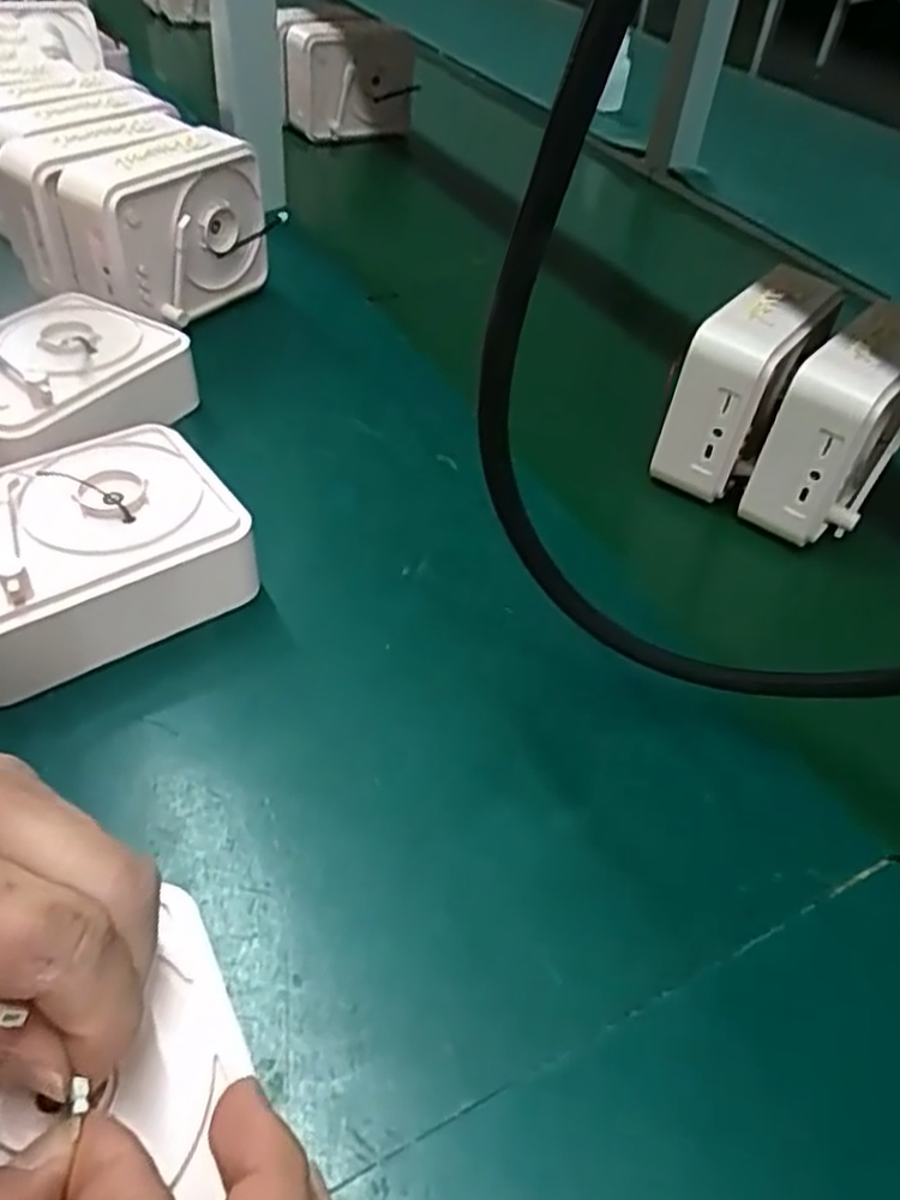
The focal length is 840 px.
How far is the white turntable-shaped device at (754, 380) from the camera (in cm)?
46.6
